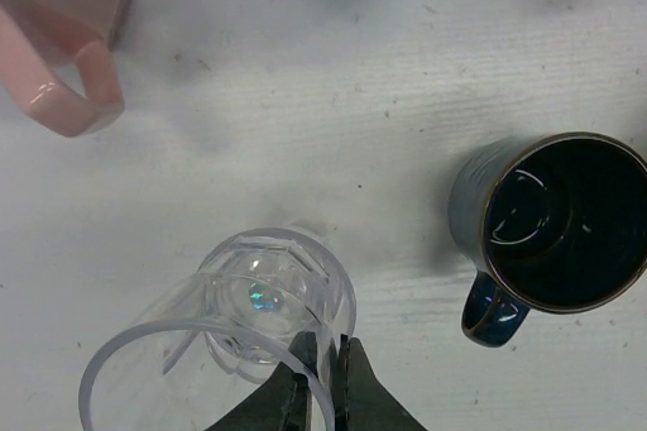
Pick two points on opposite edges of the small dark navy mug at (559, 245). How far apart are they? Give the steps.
True size ~ 6.2 cm
Opposite edges: (546, 137), (568, 312)
Size in pixels = sqrt((568 - 546)**2 + (312 - 137)**2) = 176 px
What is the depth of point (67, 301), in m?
0.26
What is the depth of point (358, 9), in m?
0.22
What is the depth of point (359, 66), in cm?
22.9
